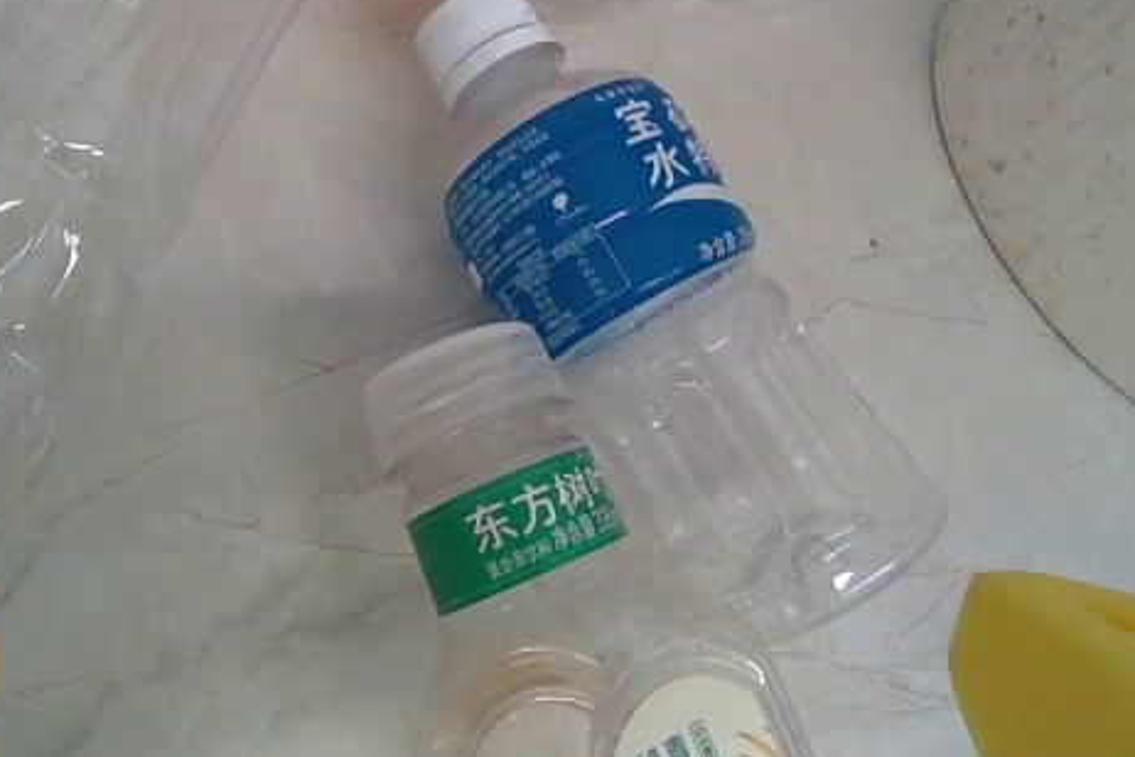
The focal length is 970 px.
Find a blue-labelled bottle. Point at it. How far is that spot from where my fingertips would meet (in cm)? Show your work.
Where the fingertips would meet: at (470, 626), depth ~ 9.3 cm
Blue-labelled bottle: at (600, 227), depth ~ 19.8 cm
Forward = object depth - fingertip depth = 19.8 - 9.3 = 10.5 cm
Right of the fingertips ~ 2.7 cm
Down from the fingertips ~ -4.2 cm
Total distance = sqrt(forward**2 + right**2 + down**2) = sqrt(10.5**2 + 2.7**2 + (-4.2)**2) = 11.6 cm
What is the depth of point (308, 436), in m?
0.214
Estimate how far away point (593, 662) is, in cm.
16.3
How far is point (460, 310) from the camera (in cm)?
24.3
